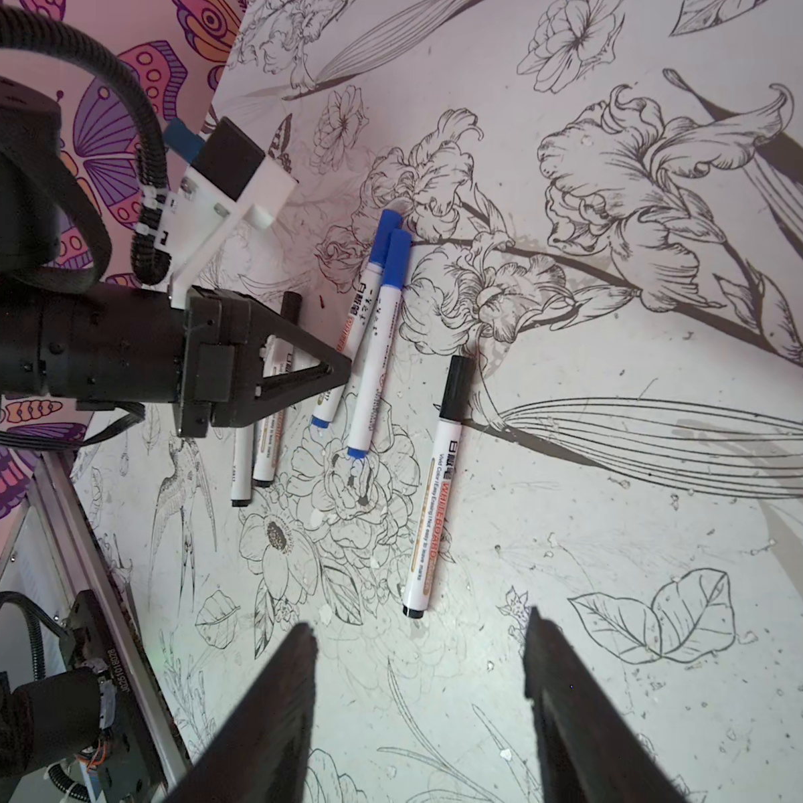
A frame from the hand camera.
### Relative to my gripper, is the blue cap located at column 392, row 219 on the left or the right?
Left

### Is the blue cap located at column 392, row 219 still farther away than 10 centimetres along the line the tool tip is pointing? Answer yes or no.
Yes

